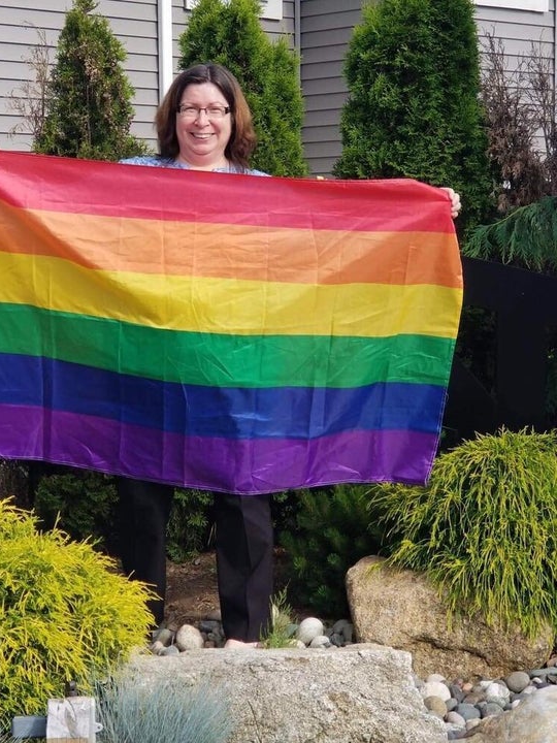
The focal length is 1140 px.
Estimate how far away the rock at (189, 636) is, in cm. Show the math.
Edge pixels: (175, 638), (203, 638)
True span ≈ 11.0 cm
Span in pixels = 203 − 175 = 28 px
Depth = focal length × true span / span in pixels = 1140 × 11.0 / 28 = 447.9 cm
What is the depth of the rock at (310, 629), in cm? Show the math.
Edge pixels: (297, 639), (321, 621)
True span ≈ 12.1 cm
Span in pixels = √((321 − 297)² + (639 − 621)²) = 30 px
Depth = focal length × true span / span in pixels = 1140 × 12.1 / 30 = 459.8 cm
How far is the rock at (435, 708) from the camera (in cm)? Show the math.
Edge pixels: (424, 698), (447, 712)
True span ≈ 9.6 cm
Span in pixels = √((447 − 424)² + (712 − 698)²) = 27 px
Depth = focal length × true span / span in pixels = 1140 × 9.6 / 27 = 405.3 cm
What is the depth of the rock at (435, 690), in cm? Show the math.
Edge pixels: (420, 689), (450, 693)
True span ≈ 11.3 cm
Span in pixels = √((450 − 420)² + (693 − 689)²) = 30 px
Depth = focal length × true span / span in pixels = 1140 × 11.3 / 30 = 429.4 cm
